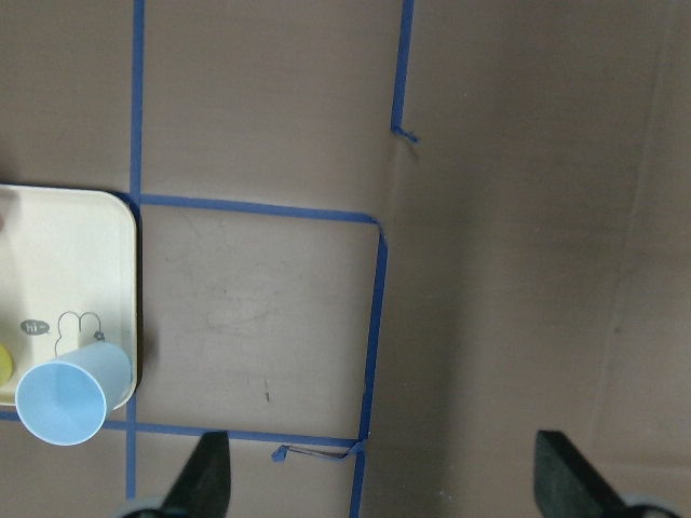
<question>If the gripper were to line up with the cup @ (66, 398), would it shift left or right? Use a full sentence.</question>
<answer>To center on the cup @ (66, 398), the arm must translate left.</answer>
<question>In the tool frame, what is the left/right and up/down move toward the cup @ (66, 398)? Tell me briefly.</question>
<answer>It's 28.1cm left and 10.8cm down.</answer>
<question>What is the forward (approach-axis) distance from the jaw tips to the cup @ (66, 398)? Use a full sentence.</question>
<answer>Along the gripper's pointing direction, the cup @ (66, 398) lies ahead of the fingertips by 30.0cm.</answer>
